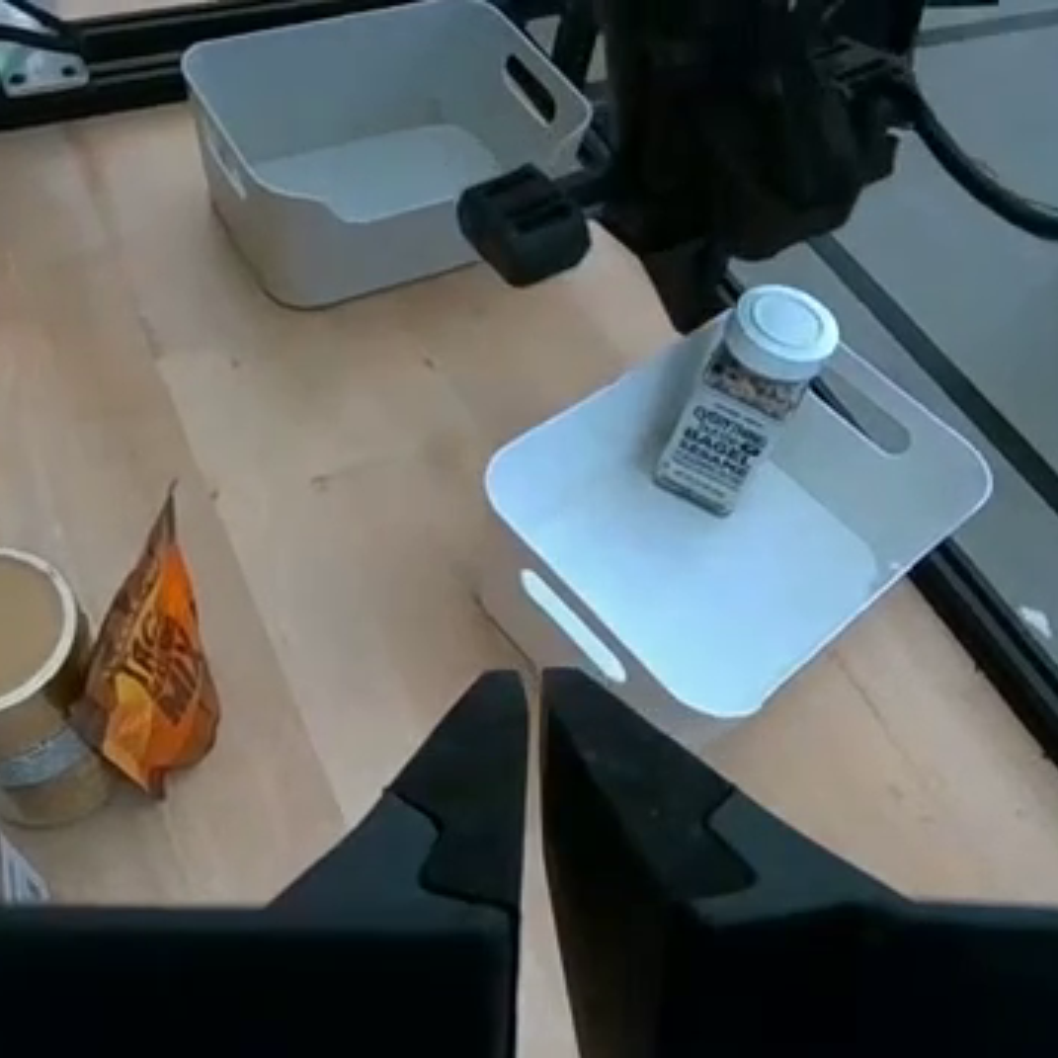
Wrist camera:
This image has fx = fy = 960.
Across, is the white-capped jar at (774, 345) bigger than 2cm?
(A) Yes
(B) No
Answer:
(A)
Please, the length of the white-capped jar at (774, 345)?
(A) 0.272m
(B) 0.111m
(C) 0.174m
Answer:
(B)
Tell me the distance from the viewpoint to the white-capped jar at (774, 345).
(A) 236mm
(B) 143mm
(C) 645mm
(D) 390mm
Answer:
(D)
